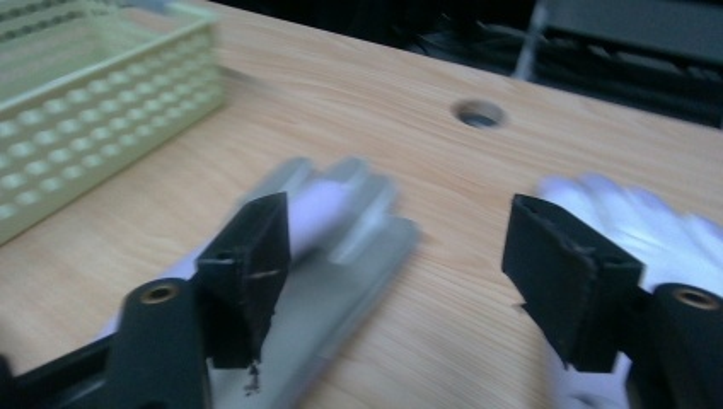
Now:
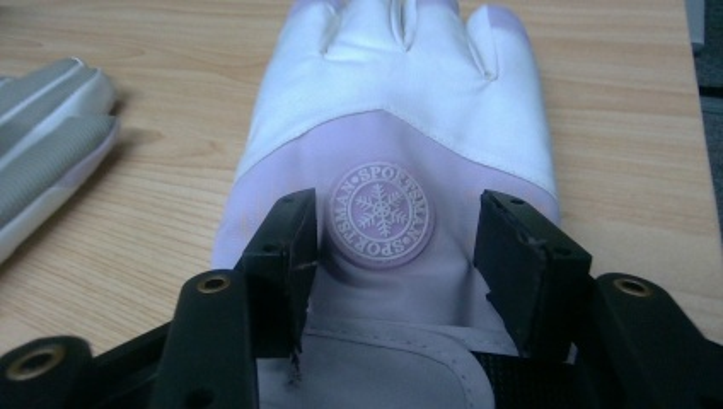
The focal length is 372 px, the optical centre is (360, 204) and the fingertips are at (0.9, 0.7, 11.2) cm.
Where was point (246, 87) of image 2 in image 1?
[490, 214]
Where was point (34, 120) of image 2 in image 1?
[360, 210]
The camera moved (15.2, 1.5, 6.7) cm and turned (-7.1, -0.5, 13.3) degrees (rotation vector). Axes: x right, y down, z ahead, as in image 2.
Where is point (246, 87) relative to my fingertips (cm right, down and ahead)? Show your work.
In image 1: (490, 214)
Lens distortion: small
Corrected for the turn = (490, 214) rotated by (7.1, 0.5, -13.3) degrees = (488, 137)
Disparity in x = 488 − 246 = 242 px
Pixels from centre = 488 − 360 = 128 px
Depth = (focal length × move right − pixels from centre × move ahead) / disparity = (372 × 15.2 − 128 × 6.7) / 242 = (5654.4 − 857.6) / 242 = 4796.8 / 242 = 19.8 cm
Right of the camera = (x − centre x) × depth / focal length = (246 − 360) × 19.8 / 372 = -6.1 cm
Down from the camera = (y − centre y) × depth / focal length = (87 − 204) × 19.8 / 372 = -6.2 cm
From the fingertips = (right, down, depth) − fingertips = (-6.1, -6.2, 19.8) − (0.9, 0.7, 11.2) = (-7.0, -6.9, 8.6) cm
Would the fingertips close on that exact spot? no
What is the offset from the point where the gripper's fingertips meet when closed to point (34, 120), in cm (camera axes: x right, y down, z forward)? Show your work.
In image 1: (360, 210)
Lens distortion: small
Corrected for the turn = (360, 210) rotated by (7.1, 0.5, -13.3) degrees = (359, 164)
Disparity in x = 359 − 34 = 325 px
Pixels from centre = 359 − 360 = -1 px
Depth = (focal length × move right − pixels from centre × move ahead) / disparity = (372 × 15.2 − (-1) × 6.7) / 325 = (5654.4 − (-6.7)) / 325 = 5661.1 / 325 = 17.4 cm
Right of the camera ≈ -15.4 cm
Down from the camera ≈ -4.0 cm
From the fingertips = (right, down, depth) − fingertips = (-15.4, -4.0, 17.4) − (0.9, 0.7, 11.2) = (-16.3, -4.7, 6.2) cm
Would the fingertips close on that exact spot? no
